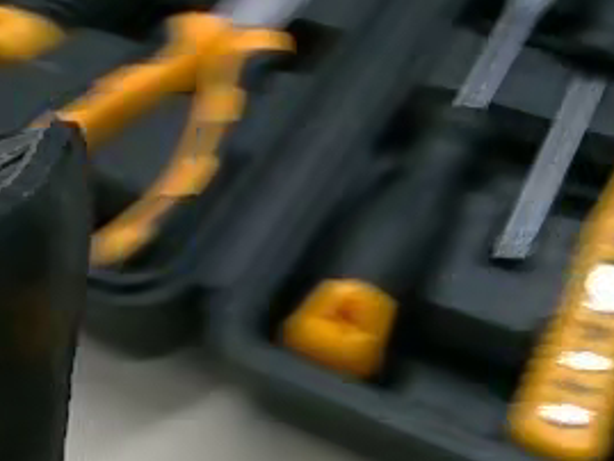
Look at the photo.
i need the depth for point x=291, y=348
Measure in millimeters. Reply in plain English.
Looking through the camera, point x=291, y=348 is about 176 millimeters away.

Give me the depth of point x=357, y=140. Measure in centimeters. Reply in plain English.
Point x=357, y=140 lies at roughly 21.7 centimeters from the camera.

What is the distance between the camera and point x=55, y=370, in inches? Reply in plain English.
The depth of point x=55, y=370 is 3.3 inches.

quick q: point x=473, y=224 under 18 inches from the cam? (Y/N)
Y.

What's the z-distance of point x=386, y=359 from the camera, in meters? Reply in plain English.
Point x=386, y=359 has a depth from the camera of 0.182 meters.

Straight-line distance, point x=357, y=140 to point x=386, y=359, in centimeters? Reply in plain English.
As the crow flies, point x=357, y=140 to point x=386, y=359 is 6.0 centimeters.

